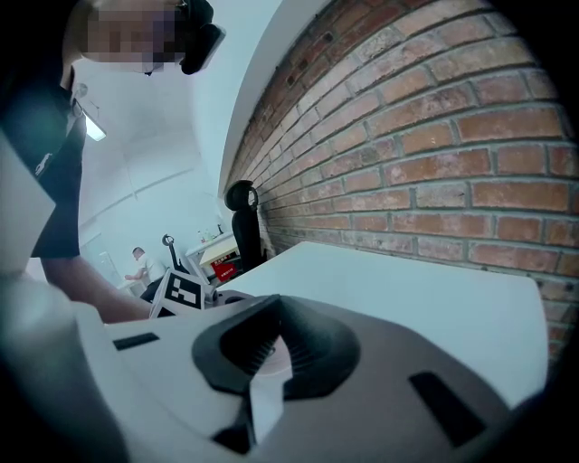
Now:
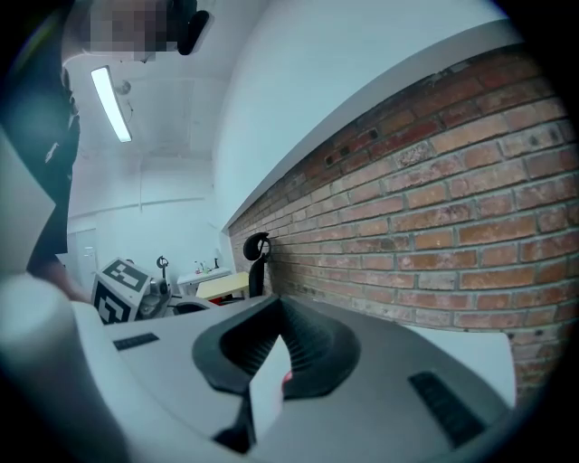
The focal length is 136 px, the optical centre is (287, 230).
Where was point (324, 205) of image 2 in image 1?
[295, 131]
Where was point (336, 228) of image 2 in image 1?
[312, 152]
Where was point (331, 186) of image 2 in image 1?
[298, 107]
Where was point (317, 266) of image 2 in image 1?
[301, 203]
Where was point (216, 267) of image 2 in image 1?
[221, 233]
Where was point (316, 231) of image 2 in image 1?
[293, 163]
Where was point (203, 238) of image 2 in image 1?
[201, 208]
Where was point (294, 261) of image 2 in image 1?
[281, 205]
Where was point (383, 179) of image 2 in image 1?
[348, 79]
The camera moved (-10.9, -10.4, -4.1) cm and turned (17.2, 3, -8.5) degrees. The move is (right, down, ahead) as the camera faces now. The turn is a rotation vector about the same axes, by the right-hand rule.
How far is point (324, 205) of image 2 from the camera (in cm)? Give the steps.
Match in image 1: (295, 131)
Lens distortion: too large to triangulate
Estimated depth ~ 55.4 cm
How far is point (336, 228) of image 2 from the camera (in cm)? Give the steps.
Match in image 1: (312, 152)
Lens distortion: too large to triangulate
Estimated depth ~ 51.7 cm
